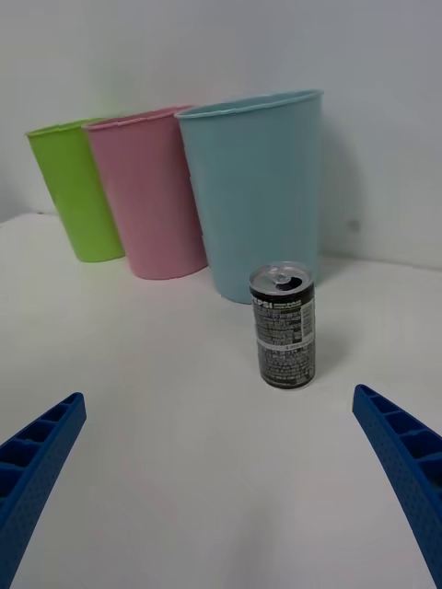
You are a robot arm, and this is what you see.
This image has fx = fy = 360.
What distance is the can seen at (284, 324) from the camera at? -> Around 287 millimetres.
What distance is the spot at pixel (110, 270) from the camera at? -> Around 627 millimetres.
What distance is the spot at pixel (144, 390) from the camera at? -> Around 355 millimetres.
